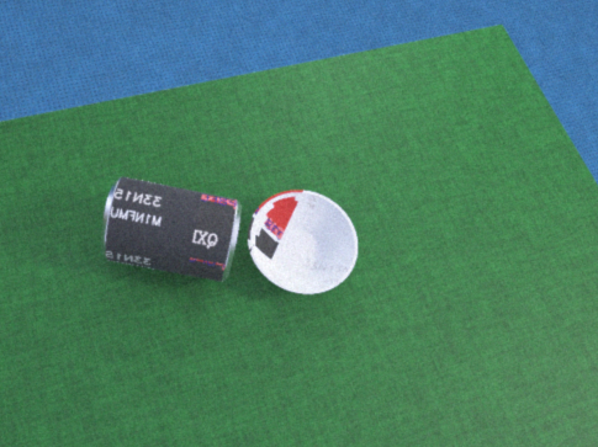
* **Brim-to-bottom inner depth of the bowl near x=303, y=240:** 2.6 centimetres
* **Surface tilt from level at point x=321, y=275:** 41 degrees
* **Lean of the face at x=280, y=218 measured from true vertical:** 50 degrees
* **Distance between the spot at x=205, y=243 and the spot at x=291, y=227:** 11.8 centimetres
